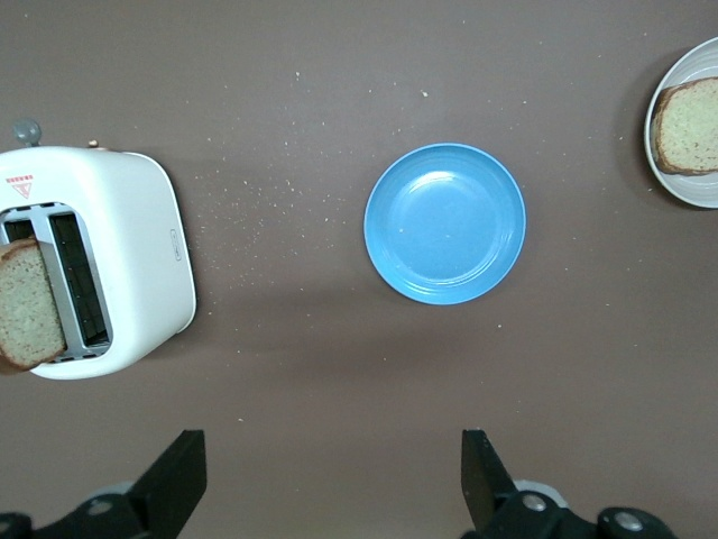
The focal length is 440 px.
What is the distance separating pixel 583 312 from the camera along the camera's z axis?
57.9cm

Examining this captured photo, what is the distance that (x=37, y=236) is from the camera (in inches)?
15.63

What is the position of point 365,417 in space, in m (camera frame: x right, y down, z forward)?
(0.003, 0.200, 0.607)

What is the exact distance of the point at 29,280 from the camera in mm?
385

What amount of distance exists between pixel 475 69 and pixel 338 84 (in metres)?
0.17

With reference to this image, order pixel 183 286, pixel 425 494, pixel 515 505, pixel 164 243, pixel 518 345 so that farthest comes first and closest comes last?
pixel 425 494 > pixel 518 345 > pixel 183 286 > pixel 164 243 > pixel 515 505

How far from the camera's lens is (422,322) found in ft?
1.91

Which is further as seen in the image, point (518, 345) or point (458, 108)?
point (518, 345)

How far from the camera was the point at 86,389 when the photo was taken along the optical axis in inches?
23.44

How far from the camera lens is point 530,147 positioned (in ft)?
1.77

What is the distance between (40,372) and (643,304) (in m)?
0.71

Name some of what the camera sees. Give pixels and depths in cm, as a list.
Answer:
- toaster (108, 275): 40.0 cm

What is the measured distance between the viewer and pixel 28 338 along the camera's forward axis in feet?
1.23

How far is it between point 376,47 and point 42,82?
1.325 feet

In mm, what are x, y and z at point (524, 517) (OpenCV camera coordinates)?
(37, 55, 98)

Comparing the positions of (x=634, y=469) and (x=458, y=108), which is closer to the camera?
(x=458, y=108)

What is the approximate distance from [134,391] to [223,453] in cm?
15.2

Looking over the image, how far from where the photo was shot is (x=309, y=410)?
0.60m
